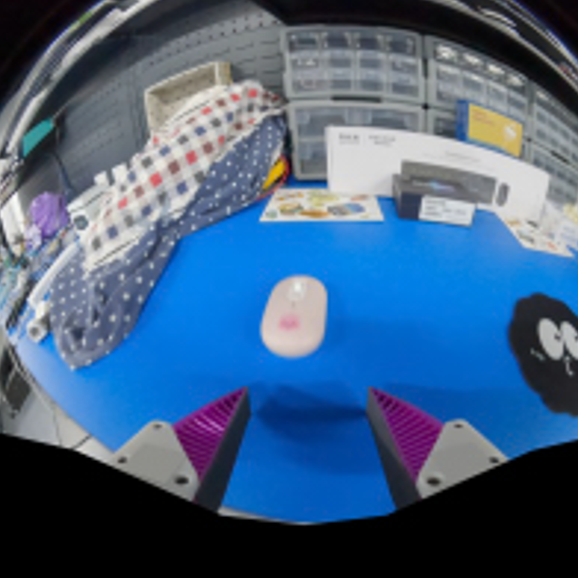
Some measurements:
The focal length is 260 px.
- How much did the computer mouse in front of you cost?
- I can't tell what the mouse cost just from looking at it.
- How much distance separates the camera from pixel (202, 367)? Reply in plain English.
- I'd say 23.6cm.
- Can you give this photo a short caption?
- A robot gripper reaches over a cluttered workbench with storage drawers along the back.
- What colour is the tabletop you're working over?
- The tabletop is bright blue.
